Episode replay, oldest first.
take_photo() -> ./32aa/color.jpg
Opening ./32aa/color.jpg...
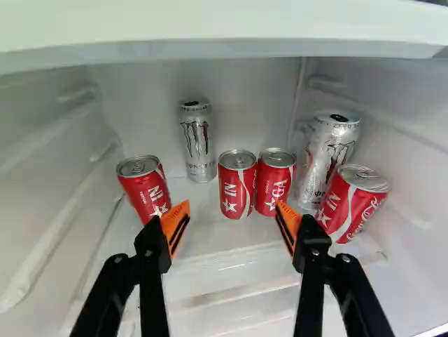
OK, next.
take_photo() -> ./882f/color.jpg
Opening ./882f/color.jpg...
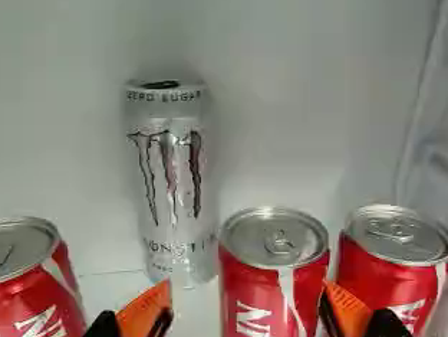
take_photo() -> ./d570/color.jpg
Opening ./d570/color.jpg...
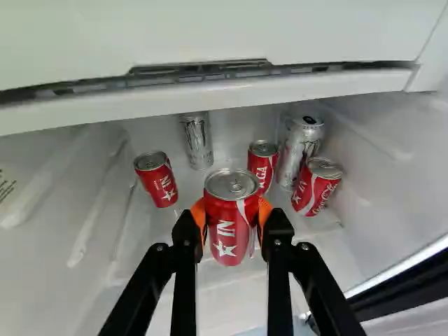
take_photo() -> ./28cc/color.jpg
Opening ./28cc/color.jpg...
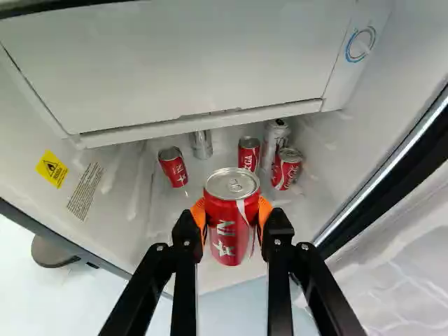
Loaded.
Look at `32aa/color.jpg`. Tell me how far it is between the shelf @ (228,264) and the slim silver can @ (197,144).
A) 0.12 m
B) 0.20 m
B) 0.20 m
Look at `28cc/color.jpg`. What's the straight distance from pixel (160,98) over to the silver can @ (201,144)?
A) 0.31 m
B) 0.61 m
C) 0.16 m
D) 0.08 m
A) 0.31 m
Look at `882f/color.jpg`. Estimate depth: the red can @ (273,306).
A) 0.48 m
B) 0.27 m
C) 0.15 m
C) 0.15 m
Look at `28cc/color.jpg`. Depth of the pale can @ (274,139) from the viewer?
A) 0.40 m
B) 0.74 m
A) 0.40 m
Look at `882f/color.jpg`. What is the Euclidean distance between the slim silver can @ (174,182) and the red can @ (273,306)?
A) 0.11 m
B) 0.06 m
A) 0.11 m
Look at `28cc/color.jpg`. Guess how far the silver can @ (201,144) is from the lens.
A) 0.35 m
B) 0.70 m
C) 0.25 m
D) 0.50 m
D) 0.50 m
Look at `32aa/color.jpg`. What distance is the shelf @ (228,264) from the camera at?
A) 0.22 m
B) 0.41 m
A) 0.22 m
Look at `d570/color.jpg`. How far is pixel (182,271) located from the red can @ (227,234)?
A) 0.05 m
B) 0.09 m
A) 0.05 m
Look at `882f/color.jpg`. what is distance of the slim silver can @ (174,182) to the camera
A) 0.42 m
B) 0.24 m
B) 0.24 m
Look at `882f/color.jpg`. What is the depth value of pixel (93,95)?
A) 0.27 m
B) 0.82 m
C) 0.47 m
A) 0.27 m
